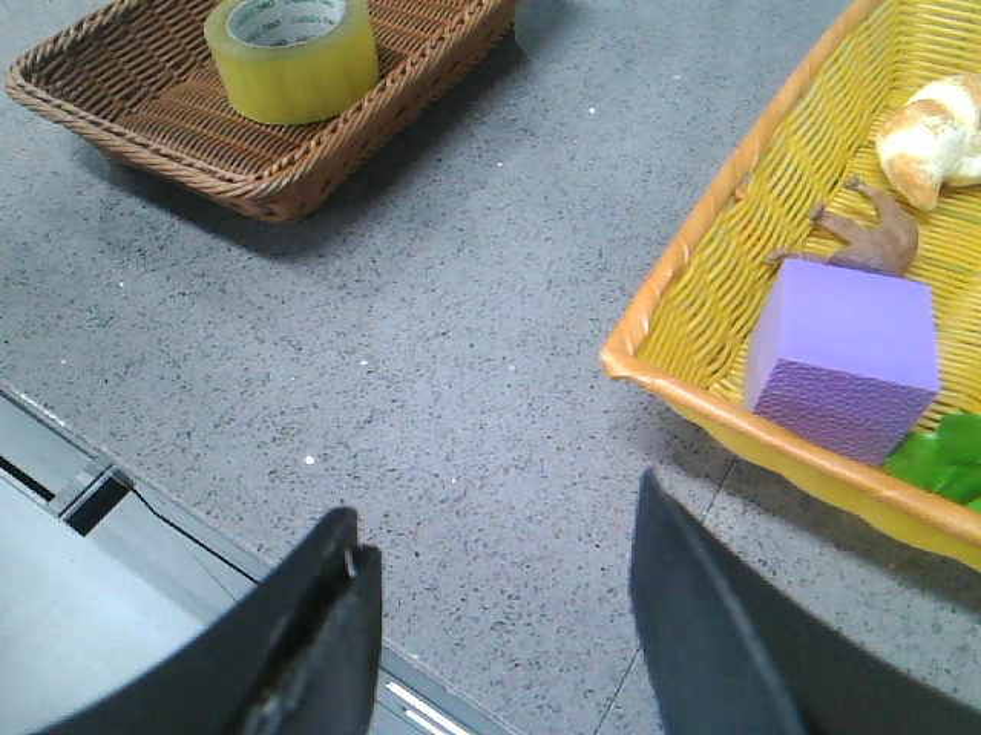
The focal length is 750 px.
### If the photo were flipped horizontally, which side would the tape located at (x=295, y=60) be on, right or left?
right

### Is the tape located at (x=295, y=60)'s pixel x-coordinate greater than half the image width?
no

